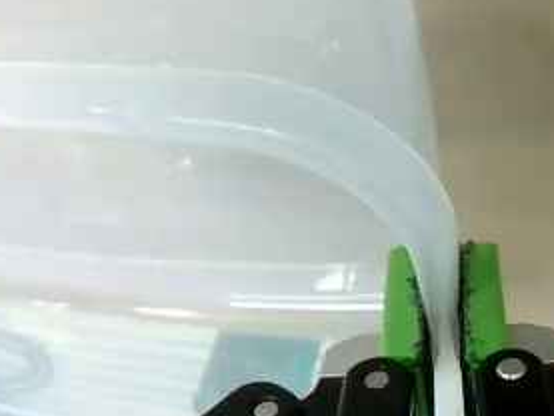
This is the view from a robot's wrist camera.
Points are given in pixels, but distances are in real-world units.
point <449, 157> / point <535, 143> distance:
1.1 in.
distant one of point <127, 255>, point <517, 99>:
Point <127, 255>.
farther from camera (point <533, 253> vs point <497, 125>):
Point <533, 253>.
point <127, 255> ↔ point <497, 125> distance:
6.4 in.
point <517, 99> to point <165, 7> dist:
4.4 in.
